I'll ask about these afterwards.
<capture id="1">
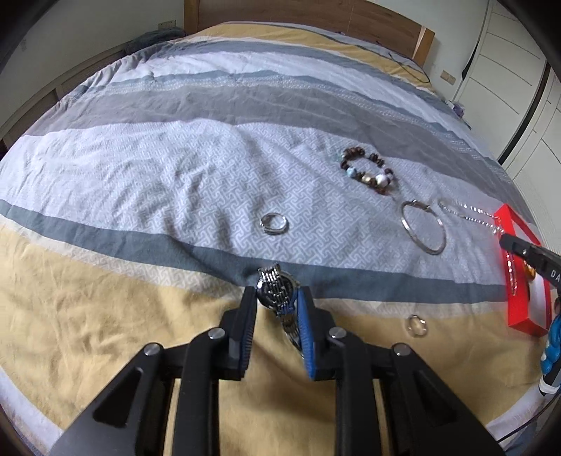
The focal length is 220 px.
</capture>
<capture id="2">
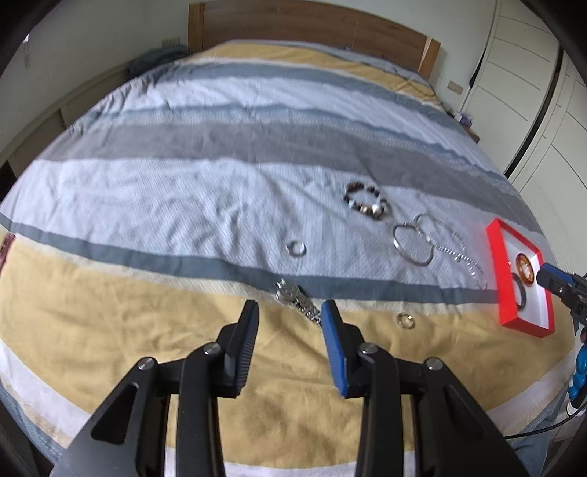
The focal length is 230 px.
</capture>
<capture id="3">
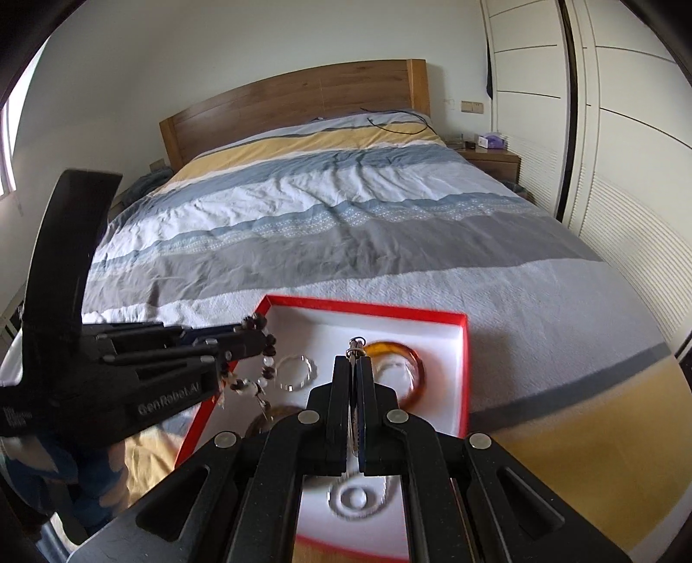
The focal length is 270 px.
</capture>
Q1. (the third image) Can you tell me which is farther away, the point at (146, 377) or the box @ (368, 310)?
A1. The box @ (368, 310).

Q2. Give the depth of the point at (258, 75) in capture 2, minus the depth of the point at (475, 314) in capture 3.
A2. 41.4 centimeters.

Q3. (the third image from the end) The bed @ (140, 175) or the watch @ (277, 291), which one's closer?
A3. The watch.

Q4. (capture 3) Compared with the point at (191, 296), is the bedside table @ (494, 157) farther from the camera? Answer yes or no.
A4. Yes.

